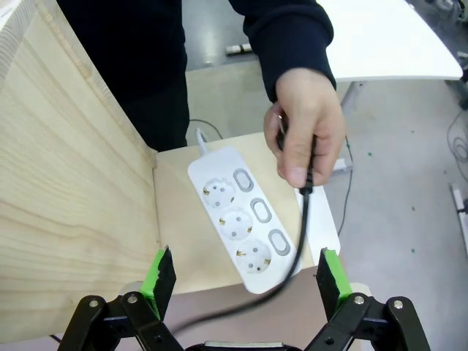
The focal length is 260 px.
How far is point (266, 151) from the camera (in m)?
0.370
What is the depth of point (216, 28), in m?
1.834
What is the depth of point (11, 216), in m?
0.087
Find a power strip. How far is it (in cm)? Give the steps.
Pixel: (259, 245)
Edges: (210, 152), (279, 283)
Size in the image = sqrt((279 - 210)^2 + (283 - 152)^2) = 148 px
True size ≈ 17.6 cm
Distance from the camera = focal length * true size / size in the image = 260 * 17.6 / 148 = 30.9 cm
